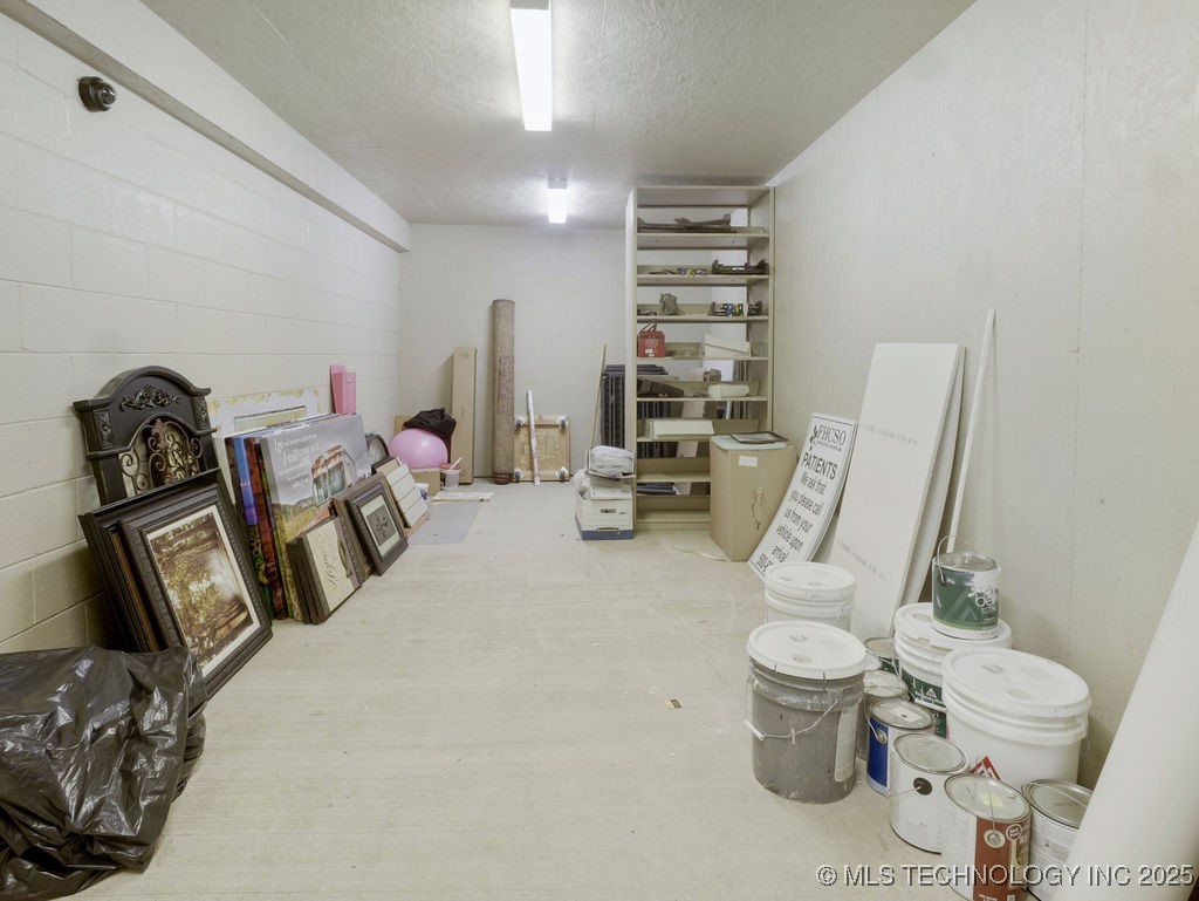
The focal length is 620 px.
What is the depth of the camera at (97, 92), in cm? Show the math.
Edges: (78, 92), (117, 93)
Real size ≈ 13.0 cm
Apparent size = √((117 − 78)² + (93 − 92)²) = 39 px
Depth = focal length × real size / apparent size = 620 × 13.0 / 39 = 206.7 cm
